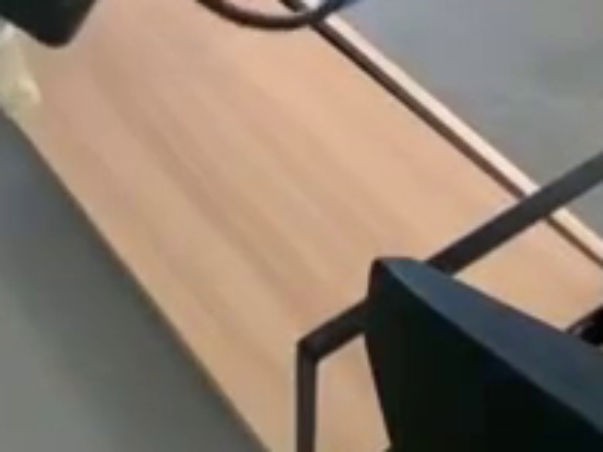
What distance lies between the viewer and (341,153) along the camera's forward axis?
1.986ft

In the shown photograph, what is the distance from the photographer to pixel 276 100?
632 millimetres

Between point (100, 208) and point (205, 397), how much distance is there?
12.1 centimetres

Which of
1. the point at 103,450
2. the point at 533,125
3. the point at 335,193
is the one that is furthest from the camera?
the point at 533,125

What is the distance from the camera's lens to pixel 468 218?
1.896 ft

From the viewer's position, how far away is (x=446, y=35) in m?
1.935

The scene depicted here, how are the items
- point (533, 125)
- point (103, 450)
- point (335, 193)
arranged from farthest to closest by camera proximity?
1. point (533, 125)
2. point (335, 193)
3. point (103, 450)

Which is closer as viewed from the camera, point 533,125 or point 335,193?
point 335,193

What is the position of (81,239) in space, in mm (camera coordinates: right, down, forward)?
(-136, 9, 619)

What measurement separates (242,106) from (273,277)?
5.00 inches

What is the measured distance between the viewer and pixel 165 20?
2.220 ft

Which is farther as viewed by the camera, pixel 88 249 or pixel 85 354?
pixel 88 249

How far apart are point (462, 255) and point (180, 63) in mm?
309

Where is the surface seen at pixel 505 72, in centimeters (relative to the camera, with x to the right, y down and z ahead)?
(34.7, -27.2, 187.6)

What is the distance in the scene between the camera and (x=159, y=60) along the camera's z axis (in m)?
0.653

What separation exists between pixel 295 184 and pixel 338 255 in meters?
0.055

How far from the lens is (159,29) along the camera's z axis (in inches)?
26.46

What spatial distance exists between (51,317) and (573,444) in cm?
53.5

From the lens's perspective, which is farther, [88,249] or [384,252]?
[88,249]

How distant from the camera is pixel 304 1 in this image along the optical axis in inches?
28.61

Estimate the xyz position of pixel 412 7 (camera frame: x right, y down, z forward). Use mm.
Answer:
(204, -416, 1986)

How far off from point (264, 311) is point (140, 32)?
0.766 feet

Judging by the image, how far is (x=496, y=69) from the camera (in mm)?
1881
